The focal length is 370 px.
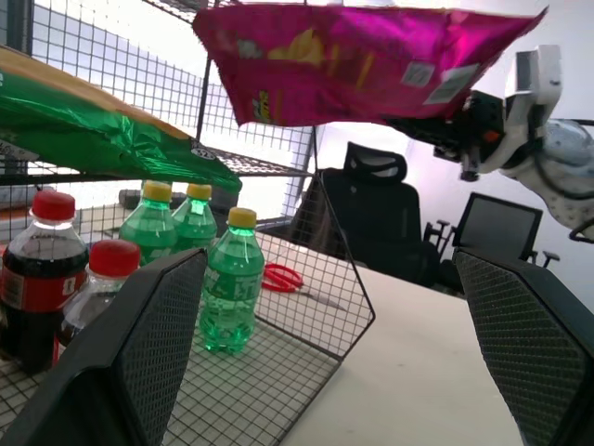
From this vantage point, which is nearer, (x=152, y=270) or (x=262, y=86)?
(x=152, y=270)

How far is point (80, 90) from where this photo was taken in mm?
154

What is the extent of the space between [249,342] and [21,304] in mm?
225

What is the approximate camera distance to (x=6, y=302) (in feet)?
0.917

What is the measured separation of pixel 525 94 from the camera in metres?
0.280

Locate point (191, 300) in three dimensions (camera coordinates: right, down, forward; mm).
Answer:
(-26, 18, 90)

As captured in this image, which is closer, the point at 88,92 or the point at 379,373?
the point at 88,92

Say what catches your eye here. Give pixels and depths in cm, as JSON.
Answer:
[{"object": "bag", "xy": [354, 59], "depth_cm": 23.1}]

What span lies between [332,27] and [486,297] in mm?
193

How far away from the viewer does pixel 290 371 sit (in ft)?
1.264

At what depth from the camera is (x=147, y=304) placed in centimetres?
6.6

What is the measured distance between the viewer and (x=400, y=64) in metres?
0.231

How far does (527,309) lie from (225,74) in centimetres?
24.6

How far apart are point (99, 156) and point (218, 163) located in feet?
0.195

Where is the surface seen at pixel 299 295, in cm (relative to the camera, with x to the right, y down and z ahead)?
(0.5, 10.7, 56.7)

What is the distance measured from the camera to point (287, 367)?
0.391 metres

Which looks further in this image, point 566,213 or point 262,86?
point 566,213

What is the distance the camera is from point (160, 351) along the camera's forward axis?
70 mm
